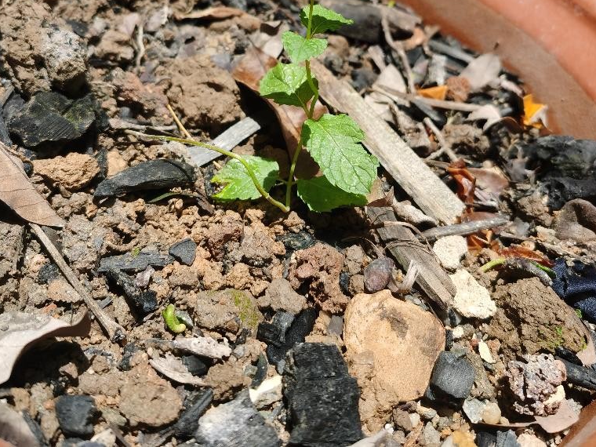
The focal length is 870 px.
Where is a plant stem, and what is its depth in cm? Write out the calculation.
Location: (234, 158)
Edge pixels: (139, 132), (289, 205)
Size in pixels = √((289 − 139)² + (205 − 132)²) = 167 px
Actual size ≈ 4.6 cm
Distance = focal length × actual size ÷ size in pixels = 870 × 4.6 ÷ 167 = 24.0 cm
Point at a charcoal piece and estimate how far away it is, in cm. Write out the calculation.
Location: (147, 177)
Edge pixels: (96, 188), (195, 169)
Size in pixels = √((195 − 96)² + (188 − 169)²) = 101 px
Actual size ≈ 2.8 cm
Distance = focal length × actual size ÷ size in pixels = 870 × 2.8 ÷ 101 = 24.1 cm
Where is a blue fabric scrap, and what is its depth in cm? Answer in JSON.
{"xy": [579, 288], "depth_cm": 24.3}
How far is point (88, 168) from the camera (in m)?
0.240
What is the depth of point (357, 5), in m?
0.302
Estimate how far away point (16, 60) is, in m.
0.252
